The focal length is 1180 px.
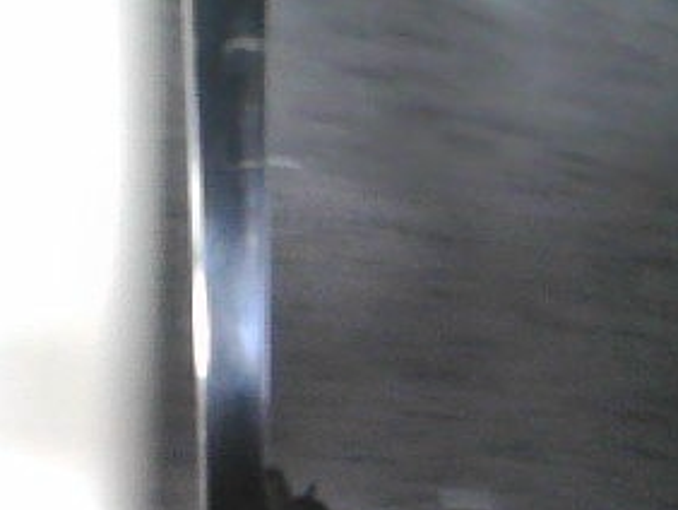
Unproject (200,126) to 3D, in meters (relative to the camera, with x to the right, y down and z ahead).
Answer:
(-0.019, -0.017, 0.158)

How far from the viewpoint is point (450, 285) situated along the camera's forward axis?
0.170 meters

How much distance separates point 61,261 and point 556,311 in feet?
0.231

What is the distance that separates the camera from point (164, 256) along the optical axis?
16.5cm

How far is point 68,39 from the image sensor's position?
0.160 meters

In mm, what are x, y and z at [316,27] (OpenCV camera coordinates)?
(-3, -31, 164)

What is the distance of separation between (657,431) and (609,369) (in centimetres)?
1.1

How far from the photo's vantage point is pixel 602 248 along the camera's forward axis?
0.559 feet

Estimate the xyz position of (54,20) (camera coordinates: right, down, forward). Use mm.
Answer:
(-39, -32, 160)

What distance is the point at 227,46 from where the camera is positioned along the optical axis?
157 millimetres

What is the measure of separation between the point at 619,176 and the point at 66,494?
90 mm

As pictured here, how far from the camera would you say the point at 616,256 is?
0.560 feet

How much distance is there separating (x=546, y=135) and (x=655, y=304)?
0.093ft

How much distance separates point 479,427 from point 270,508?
6.4 cm

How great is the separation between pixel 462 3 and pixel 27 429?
3.37 inches

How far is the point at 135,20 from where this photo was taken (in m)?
0.160

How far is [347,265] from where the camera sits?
169 mm

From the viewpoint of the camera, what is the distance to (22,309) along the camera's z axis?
0.165 metres
